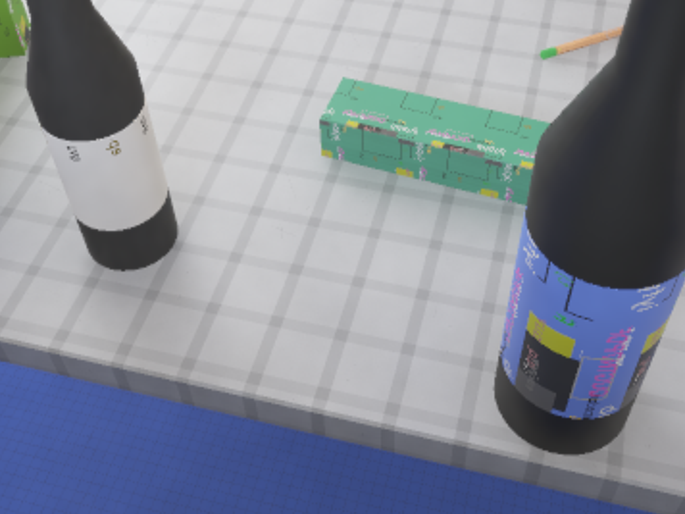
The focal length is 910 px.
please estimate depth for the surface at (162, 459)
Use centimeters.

About 121.7 cm

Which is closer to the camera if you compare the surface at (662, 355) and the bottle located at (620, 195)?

The bottle located at (620, 195)

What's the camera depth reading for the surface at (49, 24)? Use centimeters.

About 45.3 cm

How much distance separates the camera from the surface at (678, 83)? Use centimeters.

About 32.2 cm

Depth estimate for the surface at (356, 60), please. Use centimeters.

About 71.0 cm

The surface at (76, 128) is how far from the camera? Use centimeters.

About 48.9 cm

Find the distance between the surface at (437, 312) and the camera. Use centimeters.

About 55.9 cm

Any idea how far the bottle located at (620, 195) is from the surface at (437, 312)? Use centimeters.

About 22.4 cm

